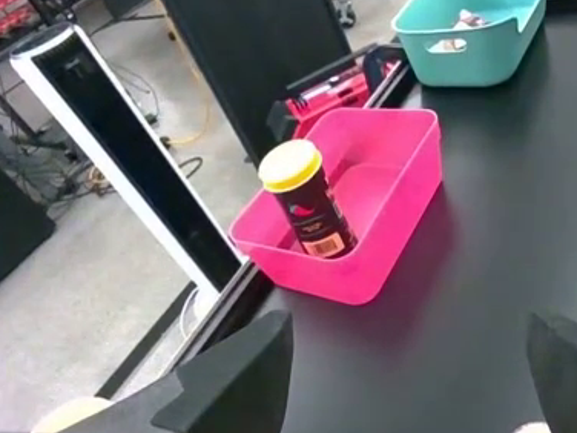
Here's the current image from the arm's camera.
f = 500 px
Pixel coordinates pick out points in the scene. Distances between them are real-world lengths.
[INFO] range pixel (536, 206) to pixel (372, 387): 20.7 cm
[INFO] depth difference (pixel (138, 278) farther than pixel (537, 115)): 158.8 cm
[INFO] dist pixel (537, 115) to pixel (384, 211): 23.0 cm
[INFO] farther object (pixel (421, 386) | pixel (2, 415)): pixel (2, 415)
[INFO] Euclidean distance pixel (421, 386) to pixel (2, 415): 191.1 cm
